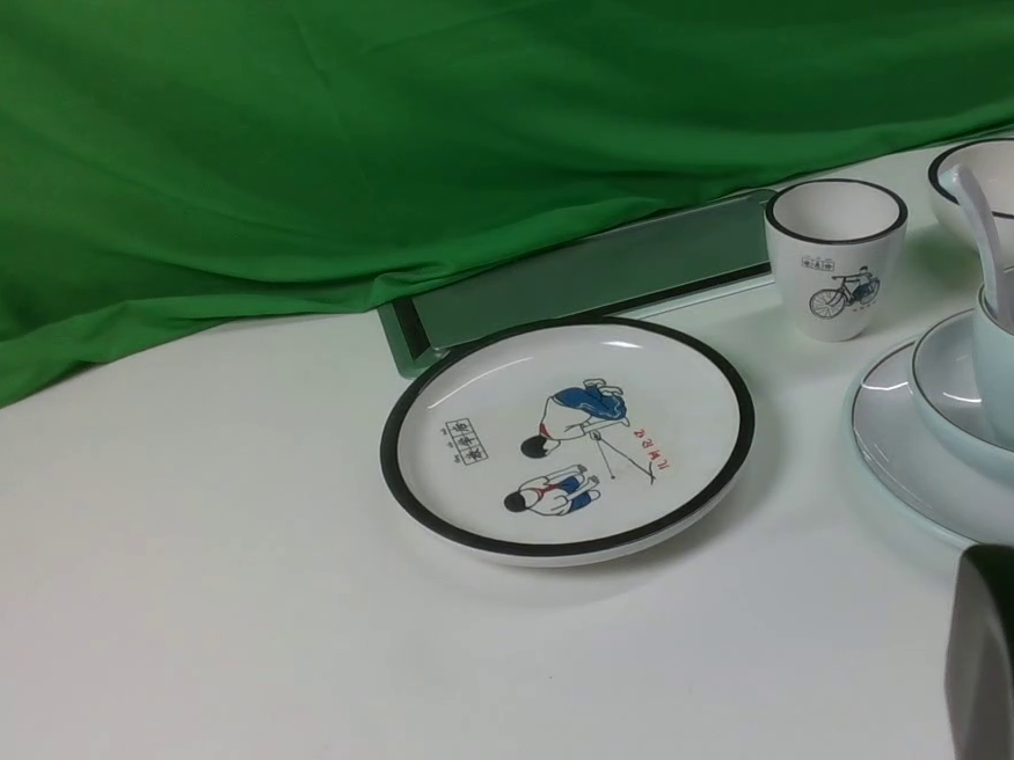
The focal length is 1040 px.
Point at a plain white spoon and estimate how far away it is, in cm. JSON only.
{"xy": [960, 182], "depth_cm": 47.3}
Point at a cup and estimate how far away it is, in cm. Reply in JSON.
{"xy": [837, 217], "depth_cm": 59.6}
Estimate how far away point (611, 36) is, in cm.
67.5
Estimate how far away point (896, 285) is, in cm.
65.3
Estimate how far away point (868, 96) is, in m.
0.772
